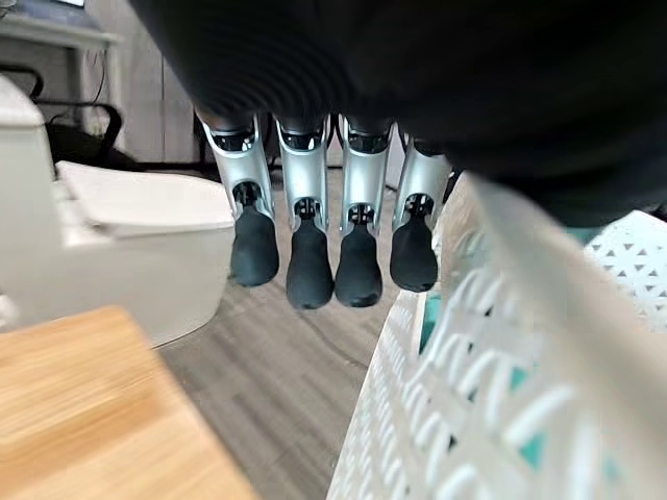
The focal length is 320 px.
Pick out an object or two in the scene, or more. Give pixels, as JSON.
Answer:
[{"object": "wall", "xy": [144, 81]}]

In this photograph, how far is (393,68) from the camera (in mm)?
51

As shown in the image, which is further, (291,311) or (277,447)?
(291,311)

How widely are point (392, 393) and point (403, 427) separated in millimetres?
25

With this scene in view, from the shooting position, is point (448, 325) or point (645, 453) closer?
point (645, 453)

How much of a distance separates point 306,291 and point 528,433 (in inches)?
2.75

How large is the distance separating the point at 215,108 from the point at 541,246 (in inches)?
3.57

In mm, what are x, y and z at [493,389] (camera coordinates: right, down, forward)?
(45, 36, 97)

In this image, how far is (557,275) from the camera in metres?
0.09

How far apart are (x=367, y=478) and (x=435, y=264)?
0.13 m

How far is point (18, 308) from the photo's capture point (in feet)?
1.77

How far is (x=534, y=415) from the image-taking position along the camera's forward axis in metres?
0.08

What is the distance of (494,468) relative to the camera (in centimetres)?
8.7

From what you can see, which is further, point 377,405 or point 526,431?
point 377,405

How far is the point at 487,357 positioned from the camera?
10.4 cm

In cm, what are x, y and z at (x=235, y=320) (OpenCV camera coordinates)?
(-31.2, 15.2, 96.1)

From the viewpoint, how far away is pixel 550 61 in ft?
0.15

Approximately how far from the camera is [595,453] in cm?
6.8
